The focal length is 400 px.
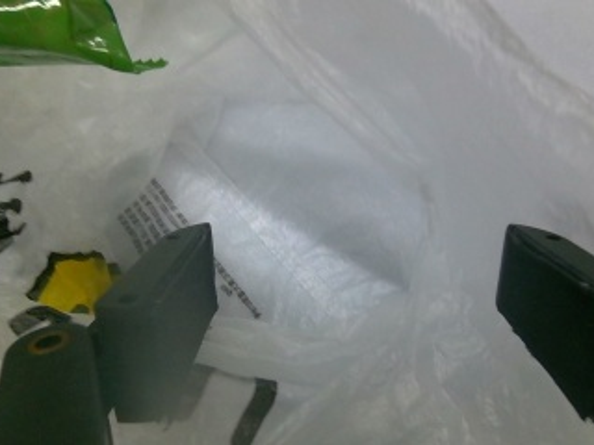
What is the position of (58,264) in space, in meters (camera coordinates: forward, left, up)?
(0.199, 0.114, -0.020)

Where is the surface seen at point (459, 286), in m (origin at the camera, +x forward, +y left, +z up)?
(0.168, -0.069, -0.027)

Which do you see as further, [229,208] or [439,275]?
[229,208]

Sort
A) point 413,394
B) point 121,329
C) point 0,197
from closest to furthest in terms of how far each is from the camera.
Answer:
point 121,329 < point 413,394 < point 0,197

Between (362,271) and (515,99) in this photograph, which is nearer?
(362,271)

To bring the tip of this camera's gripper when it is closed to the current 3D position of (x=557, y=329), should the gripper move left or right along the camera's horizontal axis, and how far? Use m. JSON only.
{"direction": "right", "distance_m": 0.036}

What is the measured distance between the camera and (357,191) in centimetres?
19.7

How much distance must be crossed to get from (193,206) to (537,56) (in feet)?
0.698

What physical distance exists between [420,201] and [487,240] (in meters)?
0.035

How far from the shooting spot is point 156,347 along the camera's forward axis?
7.1 centimetres

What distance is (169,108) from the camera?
0.236m

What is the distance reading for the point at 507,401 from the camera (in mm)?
148

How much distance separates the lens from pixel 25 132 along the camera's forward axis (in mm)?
194

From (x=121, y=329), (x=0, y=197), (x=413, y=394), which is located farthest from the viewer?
(x=0, y=197)

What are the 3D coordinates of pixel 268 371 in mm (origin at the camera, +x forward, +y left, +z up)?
(165, 11, -61)

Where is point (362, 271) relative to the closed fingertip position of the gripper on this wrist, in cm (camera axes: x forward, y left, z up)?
(6.6, -1.4, -1.5)

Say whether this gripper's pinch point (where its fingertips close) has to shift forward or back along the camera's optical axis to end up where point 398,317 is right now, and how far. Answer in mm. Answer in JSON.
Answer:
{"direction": "forward", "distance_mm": 53}

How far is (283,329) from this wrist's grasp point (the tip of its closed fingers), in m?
0.075

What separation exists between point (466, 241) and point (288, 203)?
86mm

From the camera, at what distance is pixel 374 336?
0.163m

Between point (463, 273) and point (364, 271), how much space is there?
4.2cm

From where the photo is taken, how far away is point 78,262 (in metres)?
0.200

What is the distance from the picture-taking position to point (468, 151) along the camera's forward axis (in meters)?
0.200

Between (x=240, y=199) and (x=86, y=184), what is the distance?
0.265ft

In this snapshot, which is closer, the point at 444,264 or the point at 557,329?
the point at 557,329

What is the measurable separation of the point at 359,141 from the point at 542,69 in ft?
0.382

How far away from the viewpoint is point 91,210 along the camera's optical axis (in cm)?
21.4
